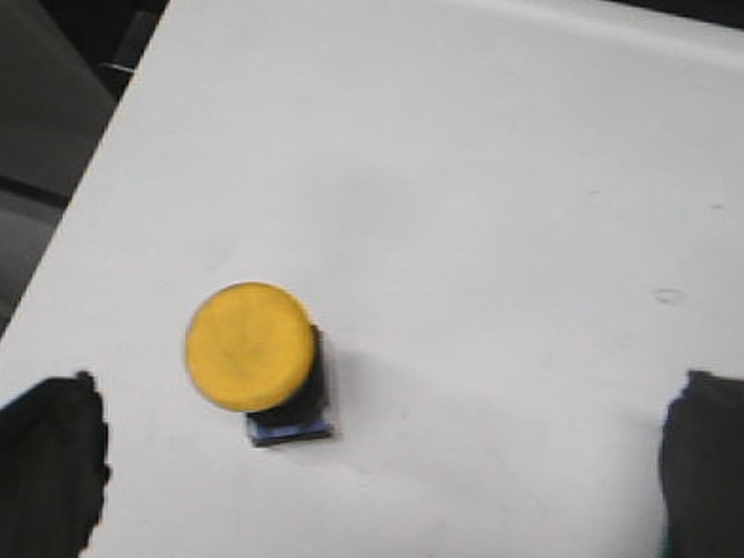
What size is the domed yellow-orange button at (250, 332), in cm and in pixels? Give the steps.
Real size ~ 3.7 cm
Edges: (250, 282), (250, 411)
Size in pixels = 411 - 282 = 129 px
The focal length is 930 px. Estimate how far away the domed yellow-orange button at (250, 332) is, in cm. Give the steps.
Depth = focal length * real size / size in pixels = 930 * 3.7 / 129 = 26.7 cm
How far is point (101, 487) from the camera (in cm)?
11.1
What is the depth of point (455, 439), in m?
0.32
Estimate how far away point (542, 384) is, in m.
0.33
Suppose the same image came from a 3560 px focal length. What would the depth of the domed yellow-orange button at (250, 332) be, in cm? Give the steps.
Depth = focal length * real size / size in pixels = 3560 * 3.7 / 129 = 102.1 cm
